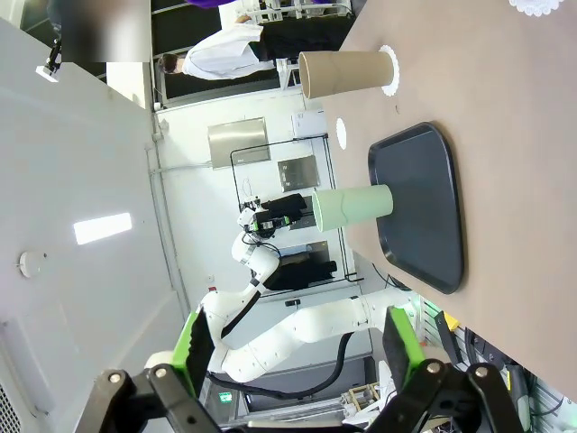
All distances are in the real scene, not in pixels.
The estimated distance from the spot at pixel <102, 286> to the spot at pixel <28, 243> is 0.91 m.
Along the camera's viewing axis, the spot at pixel <109, 245> is 2.66 m out.
The 3D distance between the spot at pixel <320, 93> and the spot at pixel <315, 240> comes to 3.95 m.
The z-distance from the camera to the spot at pixel <102, 286> is 2.40 m.
